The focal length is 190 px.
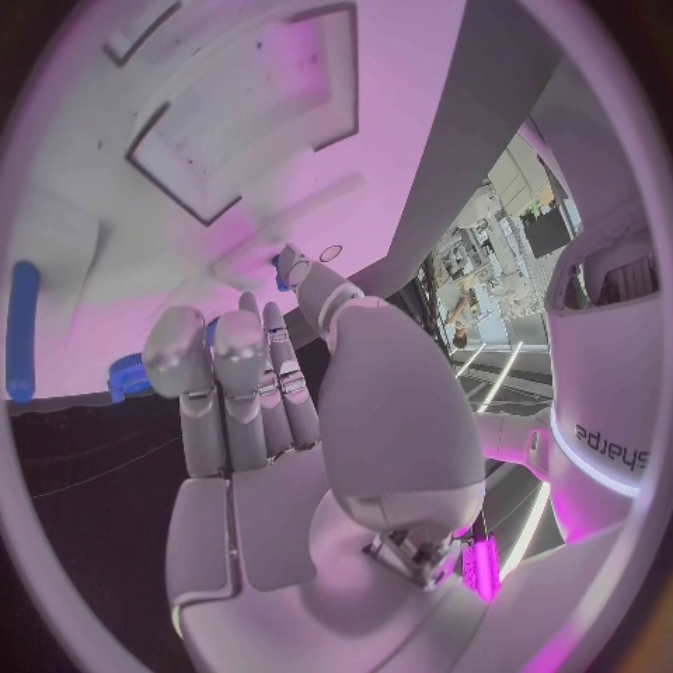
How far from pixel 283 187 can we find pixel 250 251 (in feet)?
0.147

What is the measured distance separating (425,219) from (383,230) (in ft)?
0.250

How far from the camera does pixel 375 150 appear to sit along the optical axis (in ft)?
0.293

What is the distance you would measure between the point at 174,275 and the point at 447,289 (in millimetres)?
2975

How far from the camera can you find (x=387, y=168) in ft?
0.353

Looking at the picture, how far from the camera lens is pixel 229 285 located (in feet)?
0.430

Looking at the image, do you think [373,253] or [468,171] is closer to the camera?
[468,171]

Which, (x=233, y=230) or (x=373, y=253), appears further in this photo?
(x=373, y=253)

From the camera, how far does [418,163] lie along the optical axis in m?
0.112

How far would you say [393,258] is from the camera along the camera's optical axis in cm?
29.9

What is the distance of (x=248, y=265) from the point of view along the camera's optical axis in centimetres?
12.5

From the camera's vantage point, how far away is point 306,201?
0.100m

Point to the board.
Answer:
(168, 114)

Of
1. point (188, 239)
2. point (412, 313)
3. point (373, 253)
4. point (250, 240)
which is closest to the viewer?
point (188, 239)

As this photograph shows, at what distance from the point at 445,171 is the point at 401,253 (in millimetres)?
160

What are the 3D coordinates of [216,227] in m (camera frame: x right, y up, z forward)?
(-0.059, 0.045, 0.083)

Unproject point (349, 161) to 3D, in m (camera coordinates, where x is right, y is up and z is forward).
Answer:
(0.011, 0.079, 0.090)

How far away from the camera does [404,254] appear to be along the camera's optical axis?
0.309 m
